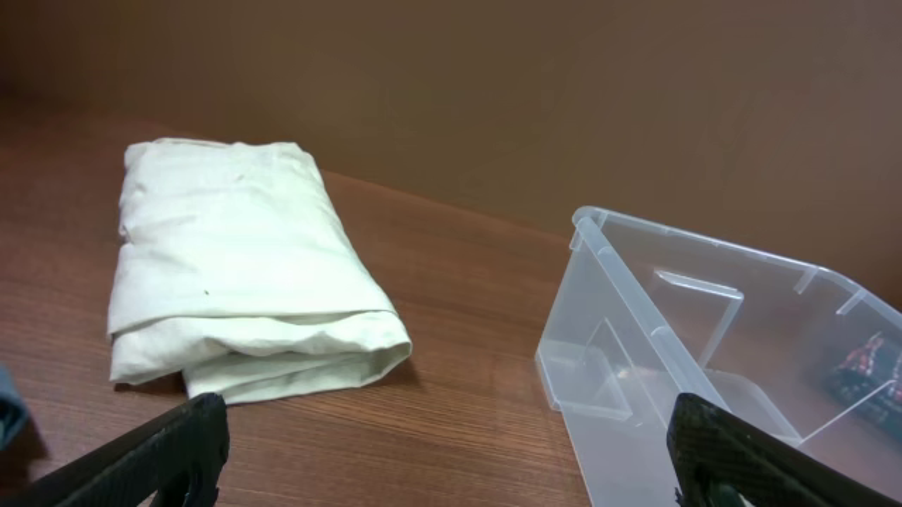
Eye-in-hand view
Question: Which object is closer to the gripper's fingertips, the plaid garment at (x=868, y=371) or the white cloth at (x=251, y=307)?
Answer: the white cloth

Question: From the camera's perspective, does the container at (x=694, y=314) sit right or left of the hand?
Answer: right

